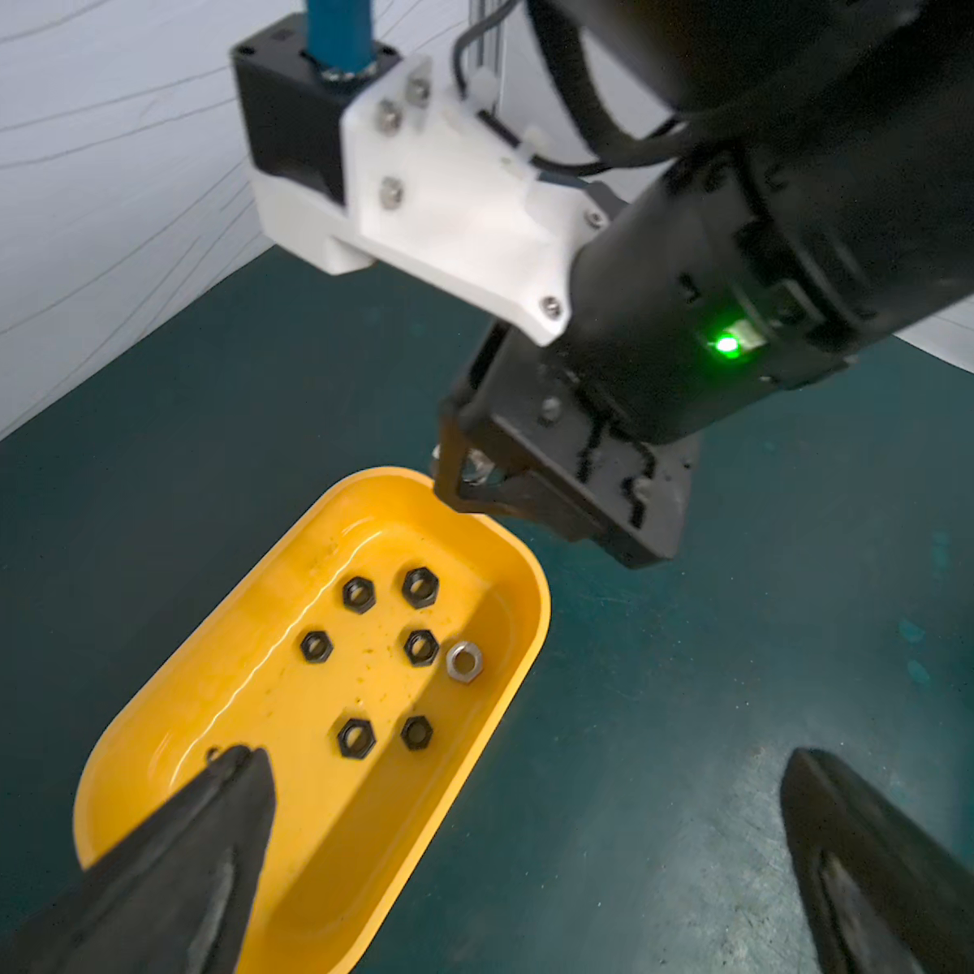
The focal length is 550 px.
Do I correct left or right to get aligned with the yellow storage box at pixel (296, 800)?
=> left
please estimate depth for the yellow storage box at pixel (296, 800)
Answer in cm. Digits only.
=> 31.9
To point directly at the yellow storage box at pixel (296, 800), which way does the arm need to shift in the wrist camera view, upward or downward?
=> down
